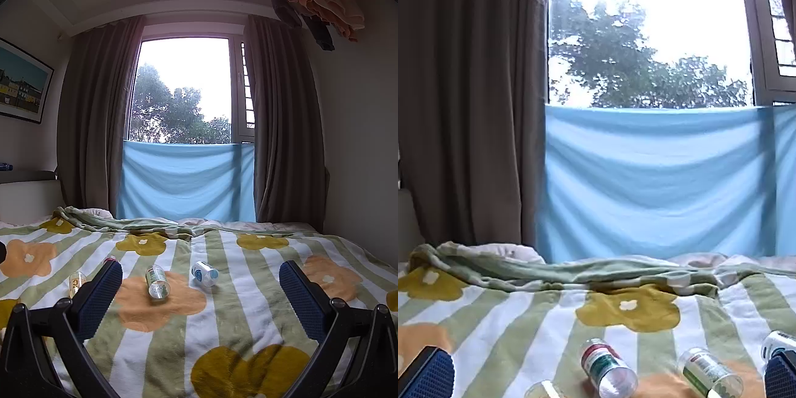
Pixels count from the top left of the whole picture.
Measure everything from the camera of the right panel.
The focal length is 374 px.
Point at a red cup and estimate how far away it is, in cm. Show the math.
Location: (607, 370)
Opposite edges: (592, 385), (621, 359)
Size in pixels = √((621 − 592)² + (385 − 359)²) = 39 px
True size ≈ 6.1 cm
Depth = focal length × true size ÷ size in pixels = 374 × 6.1 ÷ 39 = 58.5 cm
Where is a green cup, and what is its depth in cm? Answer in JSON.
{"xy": [711, 379], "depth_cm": 50.2}
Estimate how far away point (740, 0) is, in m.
1.25
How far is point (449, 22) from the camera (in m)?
1.15
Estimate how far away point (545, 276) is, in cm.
100.1
